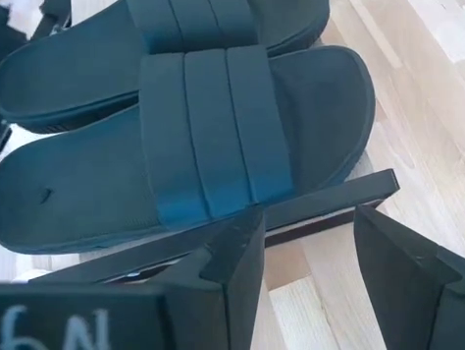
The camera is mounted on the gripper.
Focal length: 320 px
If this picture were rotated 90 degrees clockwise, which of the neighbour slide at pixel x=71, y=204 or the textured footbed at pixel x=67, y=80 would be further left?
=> the neighbour slide
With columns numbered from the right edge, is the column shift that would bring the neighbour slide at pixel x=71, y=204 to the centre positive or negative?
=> negative
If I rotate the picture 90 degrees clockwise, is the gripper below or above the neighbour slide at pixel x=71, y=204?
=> below
